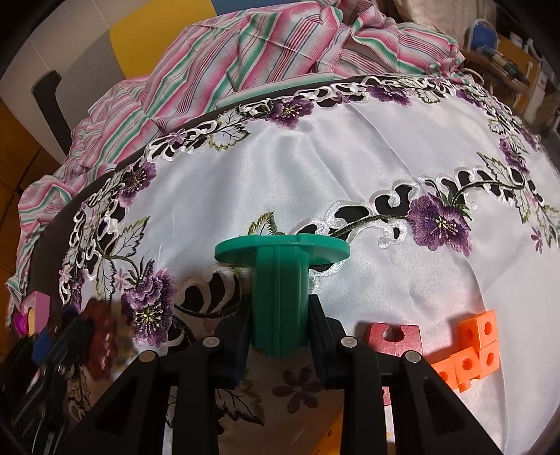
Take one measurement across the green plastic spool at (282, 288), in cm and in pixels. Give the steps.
Real span: about 5.8 cm
Endpoints: (281, 234), (284, 356)
Apparent span = sqrt((284 - 281)^2 + (356 - 234)^2) = 122 px
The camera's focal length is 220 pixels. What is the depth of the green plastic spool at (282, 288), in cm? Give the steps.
Depth = focal length * real span / apparent span = 220 * 5.8 / 122 = 10.5 cm
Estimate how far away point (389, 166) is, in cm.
15.0
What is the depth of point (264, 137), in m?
0.186
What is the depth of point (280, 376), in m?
0.106
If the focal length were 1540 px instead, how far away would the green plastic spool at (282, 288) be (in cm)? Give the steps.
Depth = focal length * real span / apparent span = 1540 * 5.8 / 122 = 73.2 cm
